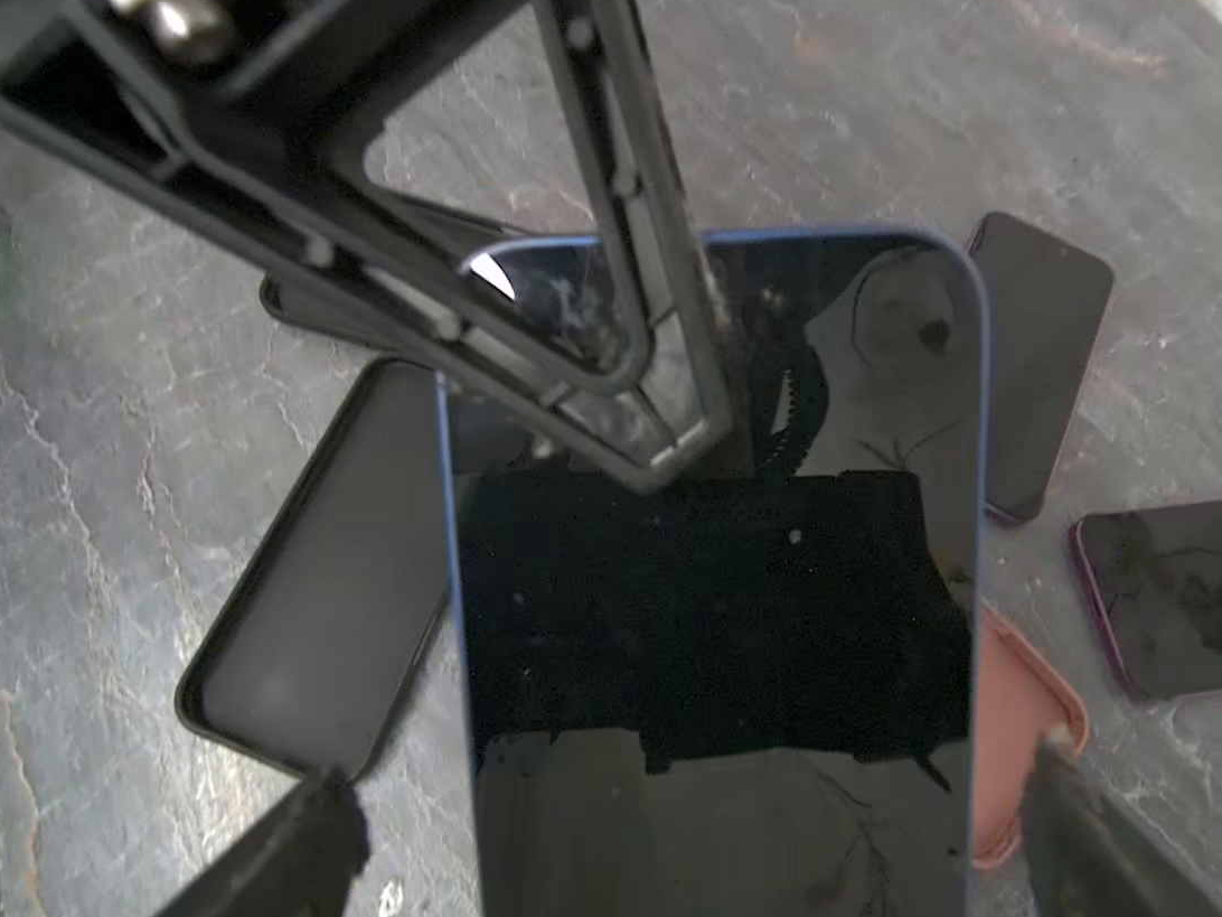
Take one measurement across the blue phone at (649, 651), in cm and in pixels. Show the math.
Real size: about 6.9 cm
Edge pixels: (463, 651), (973, 651)
Size in pixels = 973 - 463 = 510 px
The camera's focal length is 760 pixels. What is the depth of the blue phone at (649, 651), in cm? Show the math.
Depth = focal length * real size / size in pixels = 760 * 6.9 / 510 = 10.3 cm
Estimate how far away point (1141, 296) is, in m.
0.386
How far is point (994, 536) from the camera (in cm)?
32.3
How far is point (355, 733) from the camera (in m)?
0.269
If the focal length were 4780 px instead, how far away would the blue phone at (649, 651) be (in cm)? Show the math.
Depth = focal length * real size / size in pixels = 4780 * 6.9 / 510 = 64.7 cm
